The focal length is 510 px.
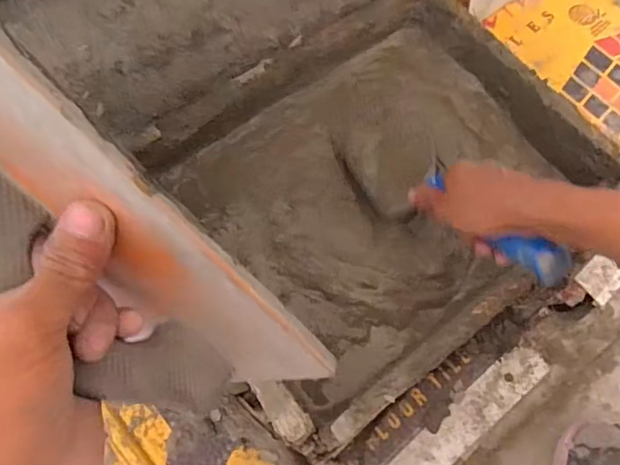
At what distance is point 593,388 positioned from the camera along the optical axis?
56.7cm

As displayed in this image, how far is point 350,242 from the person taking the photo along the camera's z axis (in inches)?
22.37

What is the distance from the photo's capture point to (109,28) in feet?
1.644

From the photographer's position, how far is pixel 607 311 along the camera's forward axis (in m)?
0.596

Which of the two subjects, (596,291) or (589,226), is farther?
(596,291)

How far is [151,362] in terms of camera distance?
0.904 ft

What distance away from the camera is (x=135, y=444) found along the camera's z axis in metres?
0.557

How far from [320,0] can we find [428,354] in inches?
18.33

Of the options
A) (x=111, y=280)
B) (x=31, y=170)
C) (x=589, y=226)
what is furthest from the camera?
(x=589, y=226)

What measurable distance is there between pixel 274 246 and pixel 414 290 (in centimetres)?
16.3

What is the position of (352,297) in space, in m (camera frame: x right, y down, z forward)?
(0.048, 0.071, 0.561)

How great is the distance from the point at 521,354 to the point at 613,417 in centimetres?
11.7

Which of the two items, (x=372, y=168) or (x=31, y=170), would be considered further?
(x=372, y=168)

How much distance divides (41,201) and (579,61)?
0.751 metres

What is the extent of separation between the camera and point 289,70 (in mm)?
609

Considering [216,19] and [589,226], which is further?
[216,19]

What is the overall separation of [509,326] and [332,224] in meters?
0.238

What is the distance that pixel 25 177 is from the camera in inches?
8.96

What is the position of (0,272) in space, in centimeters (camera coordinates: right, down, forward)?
(-13.0, 1.7, 22.3)

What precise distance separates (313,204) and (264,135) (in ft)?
0.368

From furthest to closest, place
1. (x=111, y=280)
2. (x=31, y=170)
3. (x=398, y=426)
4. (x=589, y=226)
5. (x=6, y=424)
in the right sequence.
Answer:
(x=398, y=426) > (x=589, y=226) > (x=111, y=280) > (x=31, y=170) > (x=6, y=424)

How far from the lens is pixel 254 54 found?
0.662 metres

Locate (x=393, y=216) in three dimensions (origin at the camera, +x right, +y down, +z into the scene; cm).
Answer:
(9.7, -1.8, 58.2)
